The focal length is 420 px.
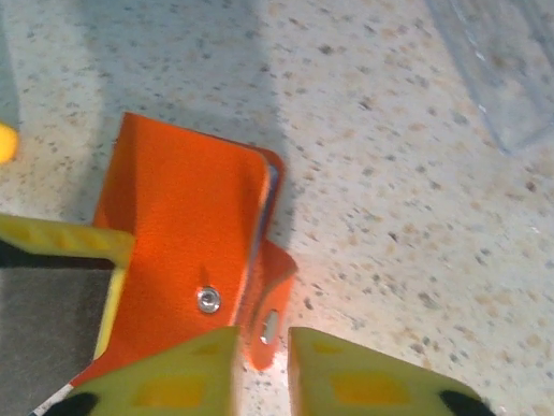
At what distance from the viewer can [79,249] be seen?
0.369 feet

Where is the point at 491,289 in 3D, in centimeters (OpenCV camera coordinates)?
(6.2, 2.4, 12.5)

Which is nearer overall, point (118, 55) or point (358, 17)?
point (358, 17)

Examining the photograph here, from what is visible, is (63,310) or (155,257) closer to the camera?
(63,310)

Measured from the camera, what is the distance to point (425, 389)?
66 millimetres

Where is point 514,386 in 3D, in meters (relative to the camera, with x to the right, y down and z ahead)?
(0.067, 0.050, 0.122)

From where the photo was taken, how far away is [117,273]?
0.380 ft

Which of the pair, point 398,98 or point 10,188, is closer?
point 398,98

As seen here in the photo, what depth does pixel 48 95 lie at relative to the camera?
7.49 inches

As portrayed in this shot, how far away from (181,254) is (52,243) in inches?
1.61

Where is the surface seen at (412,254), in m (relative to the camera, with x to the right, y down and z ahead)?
(0.042, 0.014, 0.133)

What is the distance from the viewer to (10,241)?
95 millimetres

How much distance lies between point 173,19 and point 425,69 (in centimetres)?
10.1

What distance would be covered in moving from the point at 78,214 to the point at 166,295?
72 mm

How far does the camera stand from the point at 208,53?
16.0 cm

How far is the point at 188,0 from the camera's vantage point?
16.5cm

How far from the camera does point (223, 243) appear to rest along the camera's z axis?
5.19 inches

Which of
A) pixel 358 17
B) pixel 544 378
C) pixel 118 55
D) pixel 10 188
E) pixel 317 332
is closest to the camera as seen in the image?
pixel 317 332

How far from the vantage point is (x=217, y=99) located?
0.16 metres

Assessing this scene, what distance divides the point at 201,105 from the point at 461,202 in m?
0.10

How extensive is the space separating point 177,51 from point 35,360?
0.12 metres

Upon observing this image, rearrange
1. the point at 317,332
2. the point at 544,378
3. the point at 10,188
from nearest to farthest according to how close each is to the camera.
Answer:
1. the point at 317,332
2. the point at 544,378
3. the point at 10,188

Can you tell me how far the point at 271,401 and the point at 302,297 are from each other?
1.50 inches
